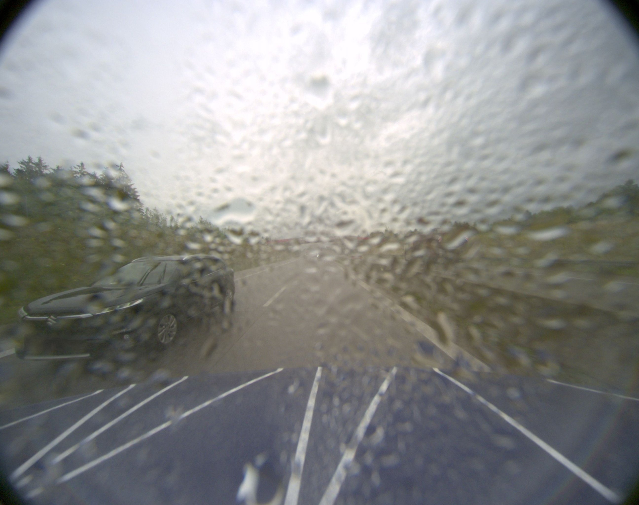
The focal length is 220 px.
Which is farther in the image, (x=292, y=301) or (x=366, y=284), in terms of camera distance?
(x=366, y=284)

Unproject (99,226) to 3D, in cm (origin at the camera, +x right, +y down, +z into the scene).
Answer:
(-1734, -225, 1761)

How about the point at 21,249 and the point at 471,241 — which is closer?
the point at 21,249

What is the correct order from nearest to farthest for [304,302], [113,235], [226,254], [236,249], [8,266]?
[304,302] → [8,266] → [113,235] → [226,254] → [236,249]

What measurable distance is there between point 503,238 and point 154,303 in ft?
116

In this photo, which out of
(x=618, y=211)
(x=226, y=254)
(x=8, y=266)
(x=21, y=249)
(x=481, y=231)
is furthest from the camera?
(x=226, y=254)

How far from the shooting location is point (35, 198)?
16.6m

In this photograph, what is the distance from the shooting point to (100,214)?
67.3 ft

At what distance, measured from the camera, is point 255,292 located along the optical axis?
945cm

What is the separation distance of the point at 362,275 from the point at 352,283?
11.7ft

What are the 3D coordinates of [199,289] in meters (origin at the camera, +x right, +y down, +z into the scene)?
(-2.50, 0.70, 4.62)

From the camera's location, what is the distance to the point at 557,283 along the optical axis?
9.25 meters

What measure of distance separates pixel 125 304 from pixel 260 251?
2148 inches

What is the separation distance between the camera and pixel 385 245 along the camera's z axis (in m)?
77.1

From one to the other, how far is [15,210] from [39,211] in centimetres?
345

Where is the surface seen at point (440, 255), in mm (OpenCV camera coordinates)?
(9766, 33, 18335)

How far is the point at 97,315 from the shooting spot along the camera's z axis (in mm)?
3192

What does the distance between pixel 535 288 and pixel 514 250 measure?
62.5 feet

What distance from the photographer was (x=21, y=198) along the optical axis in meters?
16.4

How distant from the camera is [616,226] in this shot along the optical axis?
17.9m

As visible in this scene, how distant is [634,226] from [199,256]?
38.4m

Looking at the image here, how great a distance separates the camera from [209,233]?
38562mm

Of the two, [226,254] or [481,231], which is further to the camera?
[226,254]
